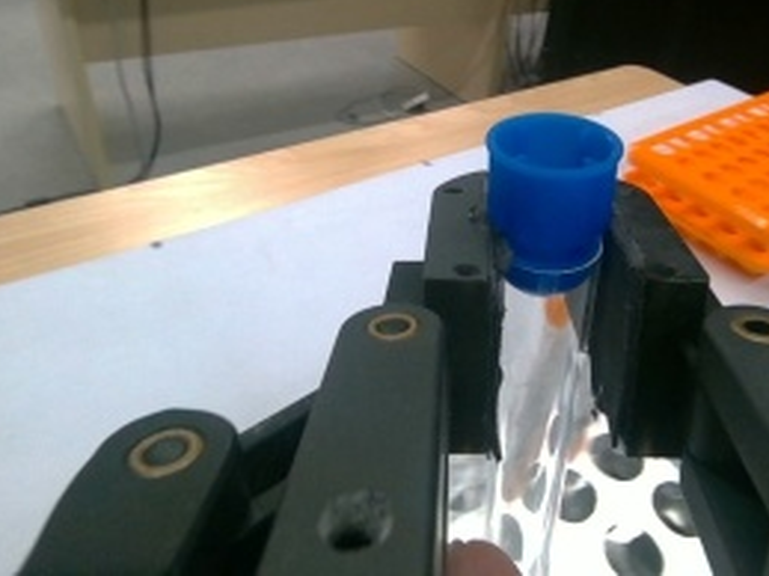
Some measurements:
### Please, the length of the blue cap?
1.1 in

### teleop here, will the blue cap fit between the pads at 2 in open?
Yes

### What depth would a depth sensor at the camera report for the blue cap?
3.5 in

